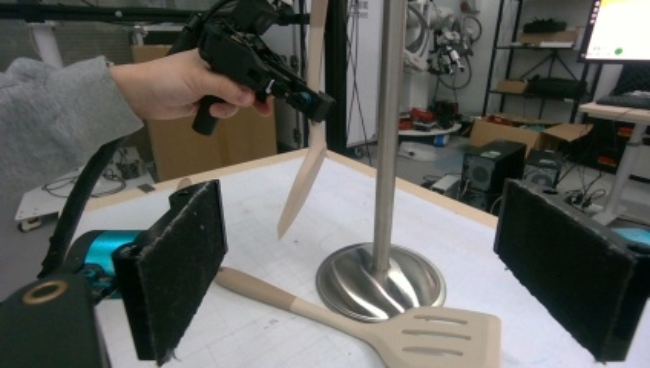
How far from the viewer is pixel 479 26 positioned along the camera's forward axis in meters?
3.152

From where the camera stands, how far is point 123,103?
306 mm

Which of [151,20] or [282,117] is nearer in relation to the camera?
[151,20]

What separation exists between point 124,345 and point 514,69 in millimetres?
3569

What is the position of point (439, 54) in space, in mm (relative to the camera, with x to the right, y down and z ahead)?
(1023, -1157, 2987)

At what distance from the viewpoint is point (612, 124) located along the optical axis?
231.8 centimetres

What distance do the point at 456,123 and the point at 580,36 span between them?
3.617 feet

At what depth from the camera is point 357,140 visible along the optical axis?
2.678 m

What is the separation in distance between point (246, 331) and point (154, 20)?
3.805 ft

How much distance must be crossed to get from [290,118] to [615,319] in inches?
96.79

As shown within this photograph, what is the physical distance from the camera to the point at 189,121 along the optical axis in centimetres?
189.0

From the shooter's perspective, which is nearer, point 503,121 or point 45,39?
point 45,39

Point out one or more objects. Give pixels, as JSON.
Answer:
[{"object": "hanging utensil", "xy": [307, 167]}]

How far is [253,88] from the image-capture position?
30.2 centimetres

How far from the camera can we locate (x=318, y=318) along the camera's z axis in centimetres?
33.4

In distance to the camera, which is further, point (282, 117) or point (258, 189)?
point (282, 117)

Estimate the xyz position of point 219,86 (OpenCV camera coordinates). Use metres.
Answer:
(-0.097, -0.089, 0.307)

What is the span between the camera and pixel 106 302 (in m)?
0.364
